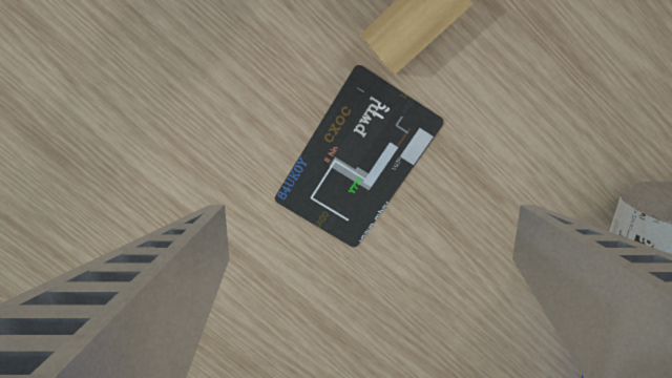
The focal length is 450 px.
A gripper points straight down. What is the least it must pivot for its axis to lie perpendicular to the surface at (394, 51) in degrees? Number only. 0
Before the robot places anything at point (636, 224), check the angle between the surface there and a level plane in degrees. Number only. 85
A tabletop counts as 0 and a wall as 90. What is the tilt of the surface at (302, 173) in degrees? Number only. 0
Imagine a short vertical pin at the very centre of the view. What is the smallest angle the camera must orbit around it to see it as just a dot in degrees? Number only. 18
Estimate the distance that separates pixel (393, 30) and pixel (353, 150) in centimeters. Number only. 6.3
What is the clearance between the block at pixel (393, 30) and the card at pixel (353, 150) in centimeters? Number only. 0.5
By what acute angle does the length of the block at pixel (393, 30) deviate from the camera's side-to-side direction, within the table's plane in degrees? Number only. 43
